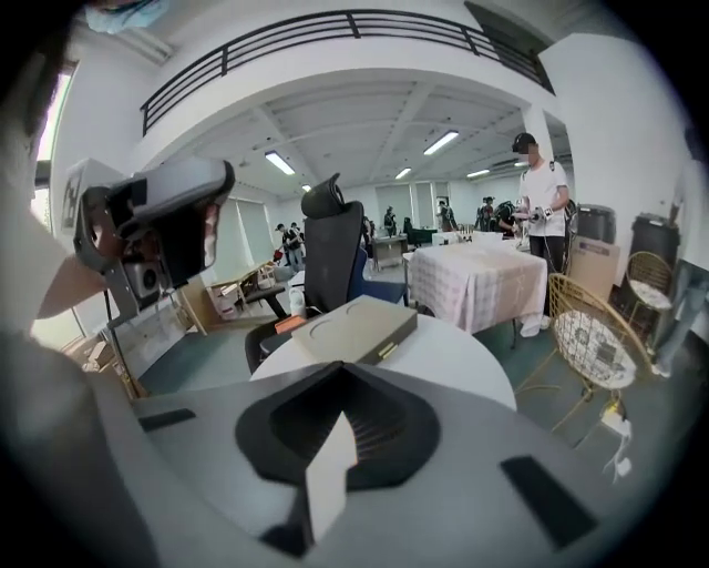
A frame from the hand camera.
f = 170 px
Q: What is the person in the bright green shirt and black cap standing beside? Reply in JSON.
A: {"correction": "The person in the black cap is wearing a white shirt, not a bright green one.", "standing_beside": "a table covered with a cloth"}
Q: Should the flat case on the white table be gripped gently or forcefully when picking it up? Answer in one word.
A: Gently
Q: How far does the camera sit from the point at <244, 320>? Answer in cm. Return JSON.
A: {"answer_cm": 265}
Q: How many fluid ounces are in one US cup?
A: 8 fluid ounces
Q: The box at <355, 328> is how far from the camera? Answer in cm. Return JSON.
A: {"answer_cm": 35}
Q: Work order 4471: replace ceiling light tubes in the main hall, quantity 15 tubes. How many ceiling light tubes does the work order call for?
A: 15 tubes
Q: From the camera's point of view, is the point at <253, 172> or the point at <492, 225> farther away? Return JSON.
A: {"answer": "point at <253, 172>"}
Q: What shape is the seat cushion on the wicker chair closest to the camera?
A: Round
